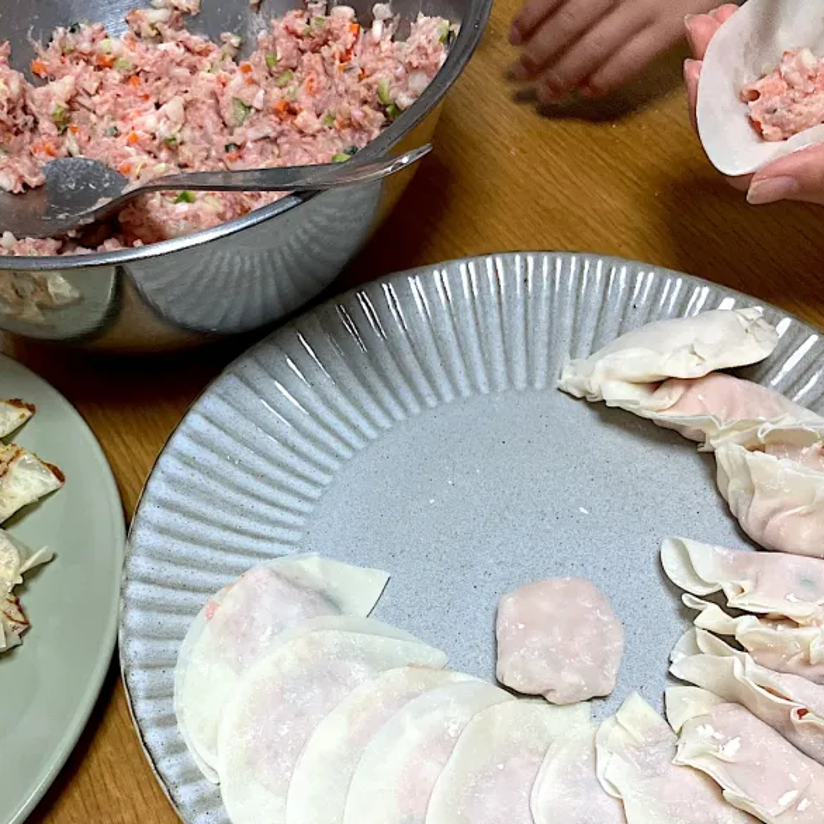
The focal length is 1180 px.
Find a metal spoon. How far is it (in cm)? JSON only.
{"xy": [111, 191], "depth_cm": 49.7}
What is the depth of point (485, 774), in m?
0.38
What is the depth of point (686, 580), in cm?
40.9
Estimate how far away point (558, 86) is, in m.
0.56
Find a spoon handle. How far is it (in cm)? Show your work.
Pixel: (286, 176)
Edge pixels: (128, 193), (429, 151)
Size in the image = sqrt((429 - 128)^2 + (193 - 151)^2) = 304 px
Physical size ≈ 10.3 cm
Distance from the camera = focal length * physical size / size in the image = 1180 * 10.3 / 304 = 40.0 cm
